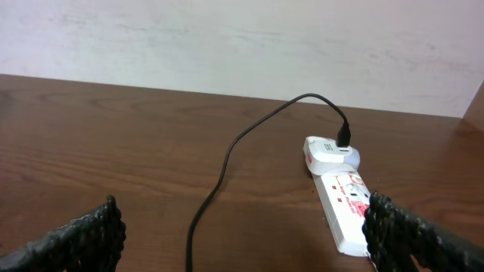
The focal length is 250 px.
Between saying the black plug is on the photo's right and saying it is on the photo's left, which is accurate, the first or the second? Answer: the first
Which side edge of the frame is the black plug closest to: right or left? Answer: right
Which side, left or right, should the arm veer to avoid clipping the white adapter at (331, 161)? Answer: left
